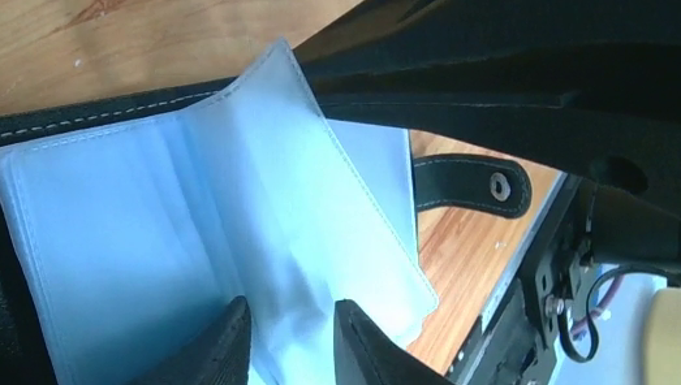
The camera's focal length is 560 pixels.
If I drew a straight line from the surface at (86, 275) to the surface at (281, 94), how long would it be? Estimated: 57 mm.
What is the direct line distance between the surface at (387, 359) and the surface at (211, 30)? It's about 92 mm.
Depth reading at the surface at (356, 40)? It's 119 mm away.
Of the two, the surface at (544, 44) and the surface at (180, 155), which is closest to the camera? The surface at (544, 44), I think.
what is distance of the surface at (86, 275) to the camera It's about 107 mm away.
